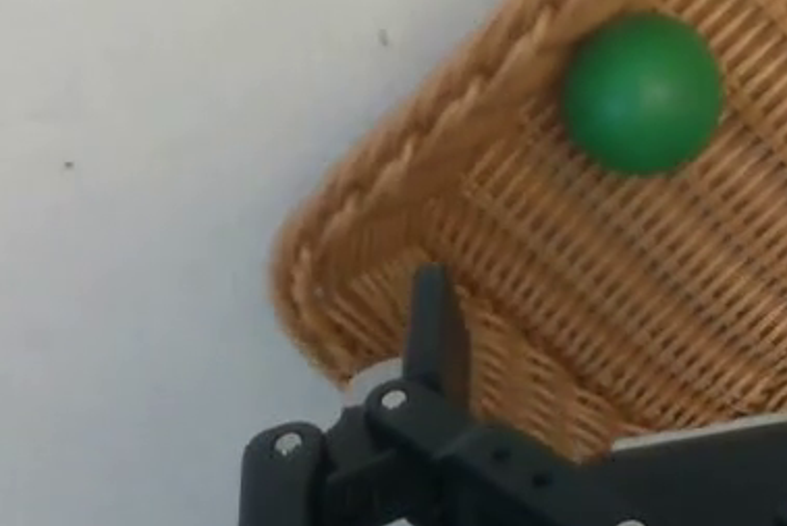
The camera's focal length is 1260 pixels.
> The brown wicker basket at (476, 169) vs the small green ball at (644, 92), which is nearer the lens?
The small green ball.
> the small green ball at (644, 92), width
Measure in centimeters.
About 4.4 centimeters.
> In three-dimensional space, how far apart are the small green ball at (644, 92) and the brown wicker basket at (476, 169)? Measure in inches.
About 3.0 inches.
